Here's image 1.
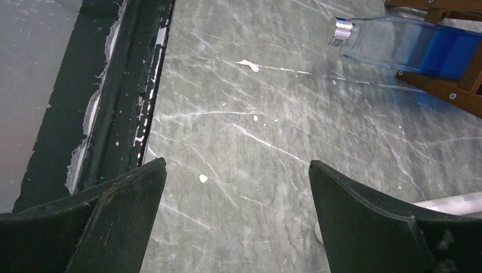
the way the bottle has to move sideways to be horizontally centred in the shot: left.
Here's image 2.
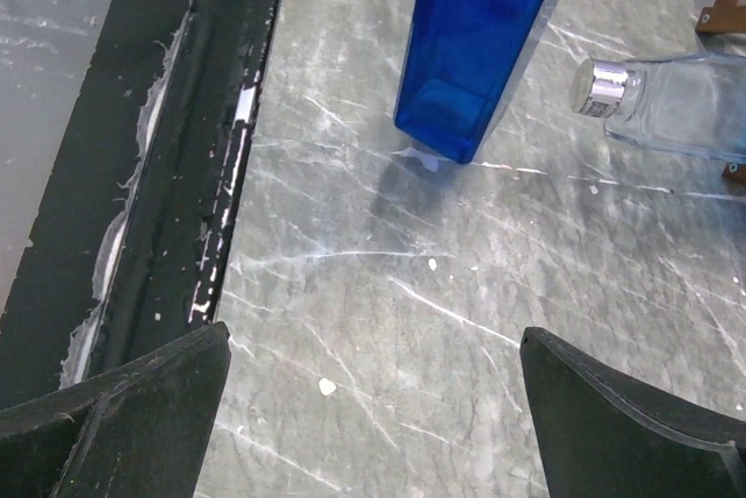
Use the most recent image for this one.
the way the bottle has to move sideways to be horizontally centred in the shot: left.
